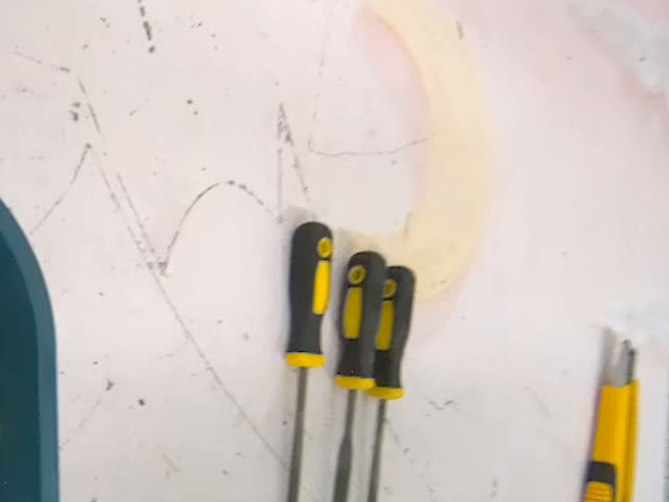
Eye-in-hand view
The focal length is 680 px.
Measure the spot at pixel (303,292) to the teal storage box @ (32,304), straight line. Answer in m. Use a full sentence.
The teal storage box @ (32,304) lies at a distance from the spot at pixel (303,292) of about 0.179 m.
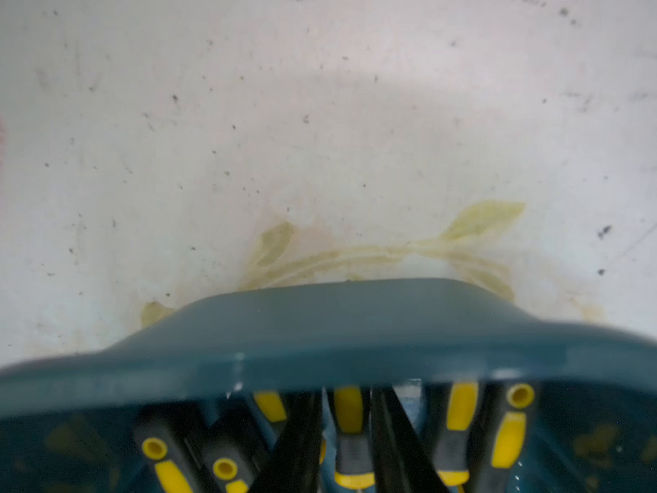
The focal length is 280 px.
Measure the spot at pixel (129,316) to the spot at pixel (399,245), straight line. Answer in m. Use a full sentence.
The spot at pixel (399,245) lies at a distance from the spot at pixel (129,316) of about 0.107 m.
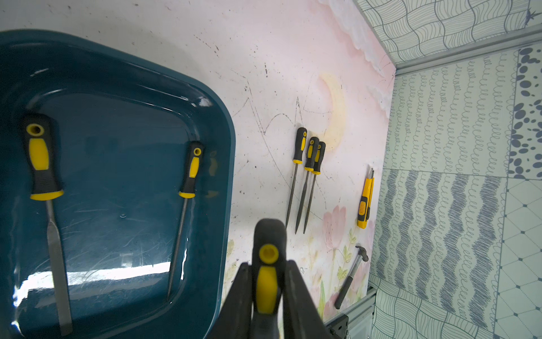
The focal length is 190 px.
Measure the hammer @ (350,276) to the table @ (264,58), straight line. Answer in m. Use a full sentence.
The table @ (264,58) lies at a distance from the hammer @ (350,276) of about 0.537 m.
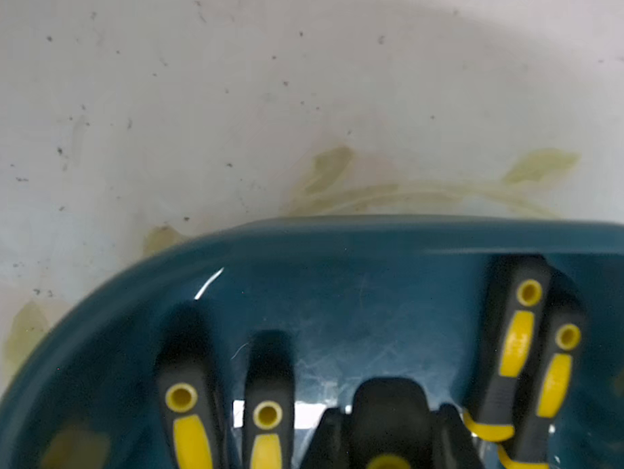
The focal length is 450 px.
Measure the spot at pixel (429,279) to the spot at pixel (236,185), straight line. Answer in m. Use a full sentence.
The spot at pixel (236,185) lies at a distance from the spot at pixel (429,279) of about 0.070 m.
